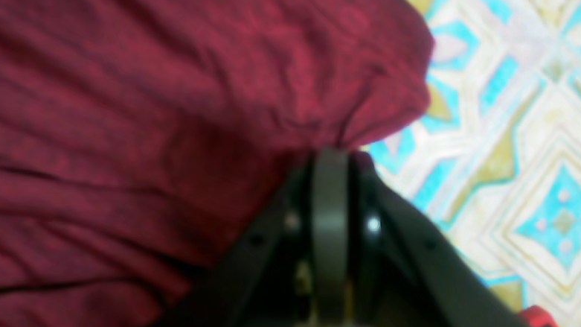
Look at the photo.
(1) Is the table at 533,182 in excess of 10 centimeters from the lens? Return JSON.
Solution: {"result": true}
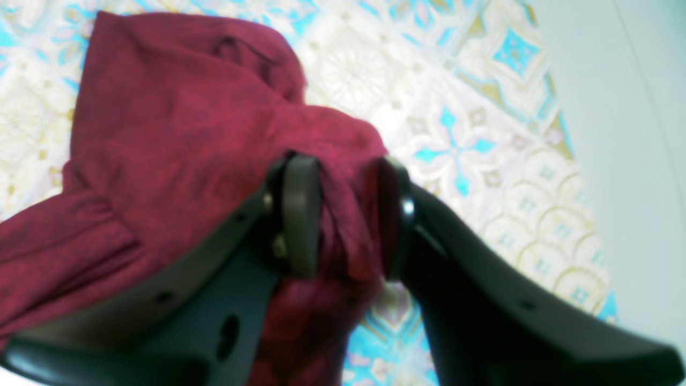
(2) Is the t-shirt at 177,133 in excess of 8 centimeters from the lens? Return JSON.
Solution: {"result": true}
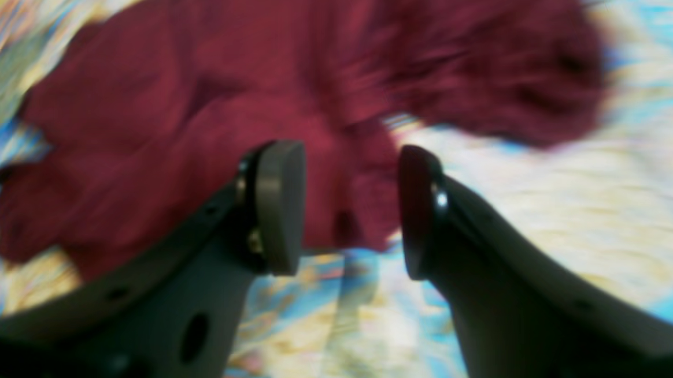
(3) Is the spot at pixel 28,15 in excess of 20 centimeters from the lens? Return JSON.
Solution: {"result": true}
